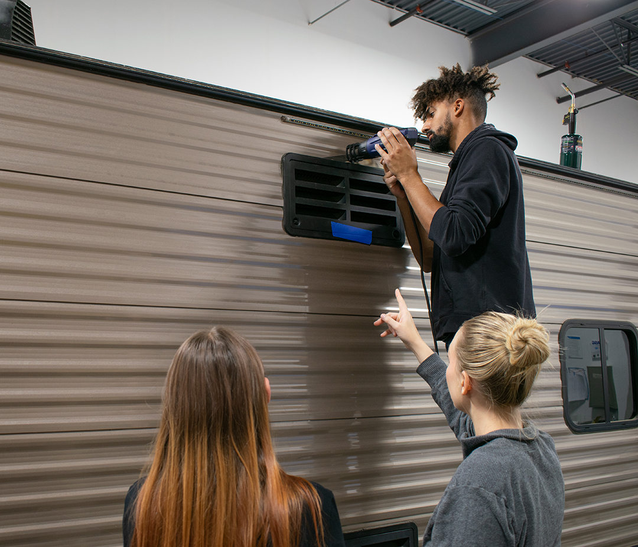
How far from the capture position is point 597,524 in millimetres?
2848

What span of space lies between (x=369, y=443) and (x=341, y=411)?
0.64 ft

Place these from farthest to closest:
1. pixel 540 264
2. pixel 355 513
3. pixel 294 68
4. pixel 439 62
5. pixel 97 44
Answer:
pixel 439 62, pixel 294 68, pixel 97 44, pixel 540 264, pixel 355 513

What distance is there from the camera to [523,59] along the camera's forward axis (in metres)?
5.82

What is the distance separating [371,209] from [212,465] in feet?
4.73

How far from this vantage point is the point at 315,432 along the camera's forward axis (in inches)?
79.2

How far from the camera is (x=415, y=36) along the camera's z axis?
4.97 m

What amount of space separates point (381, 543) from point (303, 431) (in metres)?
0.58

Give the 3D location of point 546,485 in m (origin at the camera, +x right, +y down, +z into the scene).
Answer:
(0.58, 0.54, 1.32)

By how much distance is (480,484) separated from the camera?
123 cm

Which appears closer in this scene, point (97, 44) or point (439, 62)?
point (97, 44)

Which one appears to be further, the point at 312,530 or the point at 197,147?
the point at 197,147

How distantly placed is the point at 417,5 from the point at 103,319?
4.30m

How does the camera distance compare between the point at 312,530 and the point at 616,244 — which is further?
the point at 616,244

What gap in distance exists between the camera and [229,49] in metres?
3.95

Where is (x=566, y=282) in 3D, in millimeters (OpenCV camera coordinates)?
(1404, 50, 2922)

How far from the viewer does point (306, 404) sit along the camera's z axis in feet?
6.59

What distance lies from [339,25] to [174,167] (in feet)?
10.7

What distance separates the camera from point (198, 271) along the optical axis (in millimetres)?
1873

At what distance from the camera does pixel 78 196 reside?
1.72 meters

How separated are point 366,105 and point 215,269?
322 centimetres

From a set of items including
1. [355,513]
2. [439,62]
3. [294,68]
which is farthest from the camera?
[439,62]

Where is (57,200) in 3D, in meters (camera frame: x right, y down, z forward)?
(-0.86, -0.24, 1.69)
